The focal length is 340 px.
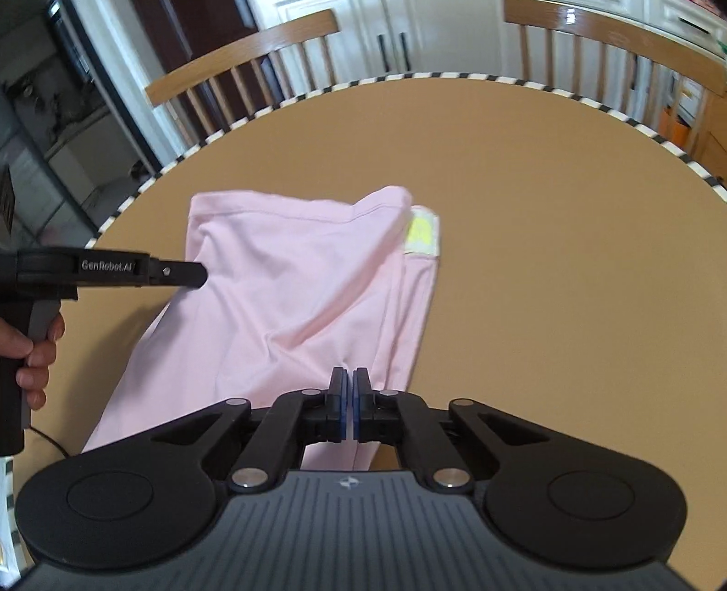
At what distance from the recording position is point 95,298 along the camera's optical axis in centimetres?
27.9

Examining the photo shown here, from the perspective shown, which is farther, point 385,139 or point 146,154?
point 146,154

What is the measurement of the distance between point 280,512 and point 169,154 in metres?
2.179

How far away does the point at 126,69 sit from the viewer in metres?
1.162

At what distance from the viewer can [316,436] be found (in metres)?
0.087

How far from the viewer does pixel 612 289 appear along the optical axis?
17.8 cm

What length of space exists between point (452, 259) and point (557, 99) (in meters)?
0.315

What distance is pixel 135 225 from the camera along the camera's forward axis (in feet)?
1.117

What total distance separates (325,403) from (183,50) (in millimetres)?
1968

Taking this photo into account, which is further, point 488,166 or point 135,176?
point 135,176

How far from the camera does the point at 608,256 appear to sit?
192mm

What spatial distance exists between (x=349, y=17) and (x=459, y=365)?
1031 millimetres

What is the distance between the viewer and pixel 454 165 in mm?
275

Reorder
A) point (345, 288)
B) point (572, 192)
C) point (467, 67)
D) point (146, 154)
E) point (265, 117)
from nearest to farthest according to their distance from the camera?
point (345, 288) < point (572, 192) < point (265, 117) < point (467, 67) < point (146, 154)

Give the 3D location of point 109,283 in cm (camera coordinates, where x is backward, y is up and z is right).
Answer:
(-17.5, 0.7, -16.7)

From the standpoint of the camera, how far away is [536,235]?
0.214m

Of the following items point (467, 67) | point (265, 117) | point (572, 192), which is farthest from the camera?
point (467, 67)

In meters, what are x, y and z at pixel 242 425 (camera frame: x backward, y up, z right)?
(-0.078, -0.033, -0.031)

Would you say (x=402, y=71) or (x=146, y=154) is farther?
(x=146, y=154)

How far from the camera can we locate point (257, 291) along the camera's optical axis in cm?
19.5

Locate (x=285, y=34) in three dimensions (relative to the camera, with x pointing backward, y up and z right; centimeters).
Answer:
(-49.7, 50.8, -14.5)

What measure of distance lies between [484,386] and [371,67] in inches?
40.87

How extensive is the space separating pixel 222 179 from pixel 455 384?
1.088 ft
